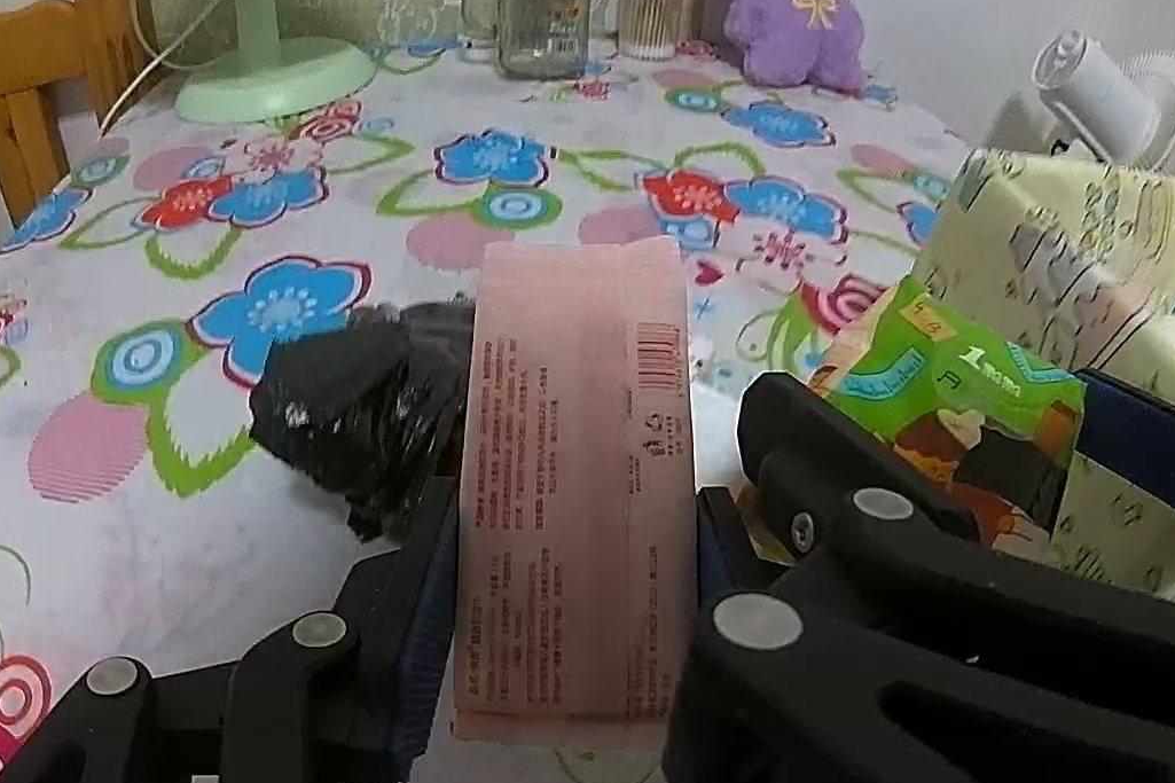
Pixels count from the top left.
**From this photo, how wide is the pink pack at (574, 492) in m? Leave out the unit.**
0.038

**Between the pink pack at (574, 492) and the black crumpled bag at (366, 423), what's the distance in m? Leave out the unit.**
0.090

